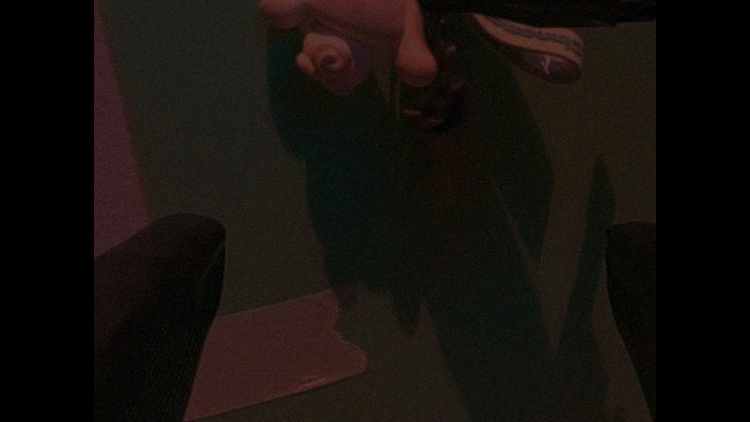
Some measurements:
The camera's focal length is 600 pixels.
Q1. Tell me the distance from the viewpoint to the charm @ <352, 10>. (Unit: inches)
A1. ~6.3 in

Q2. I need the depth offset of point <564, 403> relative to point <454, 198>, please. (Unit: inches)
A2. ~3.1 in

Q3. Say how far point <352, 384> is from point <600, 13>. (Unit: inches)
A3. ~7.1 in

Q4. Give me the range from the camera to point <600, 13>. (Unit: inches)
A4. ~5.5 in

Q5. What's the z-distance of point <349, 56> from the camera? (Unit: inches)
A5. ~6.5 in

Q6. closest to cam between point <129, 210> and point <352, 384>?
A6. point <129, 210>

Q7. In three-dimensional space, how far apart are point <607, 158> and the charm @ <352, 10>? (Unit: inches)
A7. ~5.7 in

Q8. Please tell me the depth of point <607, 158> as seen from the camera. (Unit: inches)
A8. ~10.0 in

